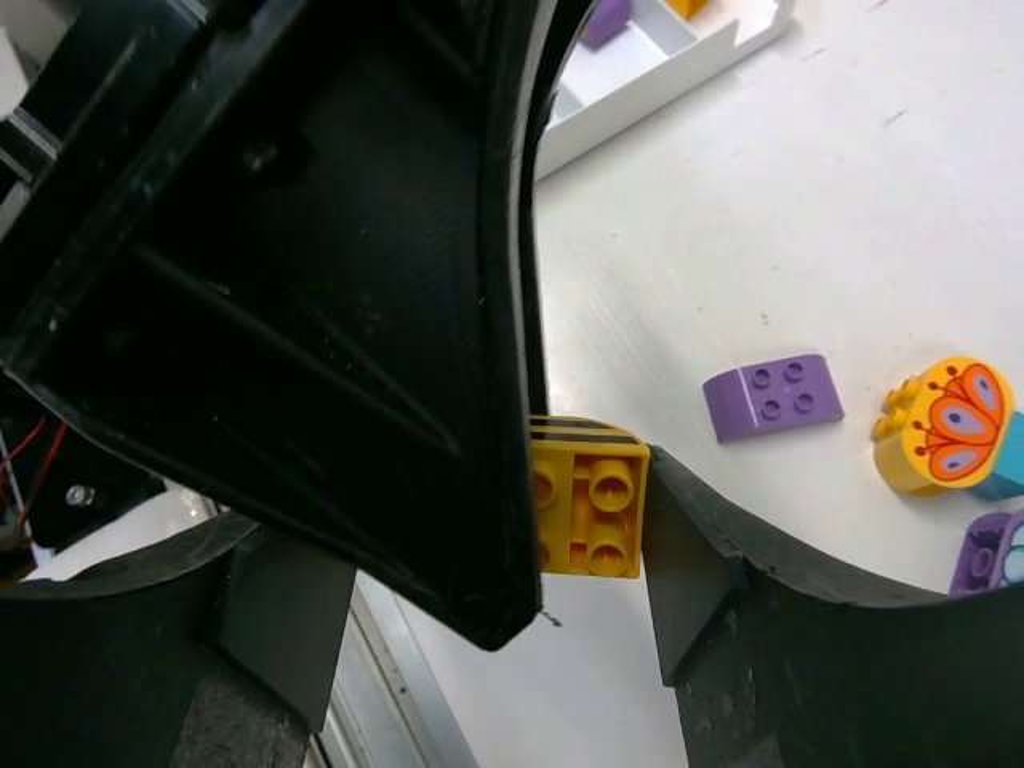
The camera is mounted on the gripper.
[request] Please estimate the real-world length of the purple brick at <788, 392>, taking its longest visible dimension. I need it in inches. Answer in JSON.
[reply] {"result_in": 2.3}
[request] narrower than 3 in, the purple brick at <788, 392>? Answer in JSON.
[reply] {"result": true}
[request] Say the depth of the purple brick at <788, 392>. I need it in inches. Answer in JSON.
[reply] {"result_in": 11.8}
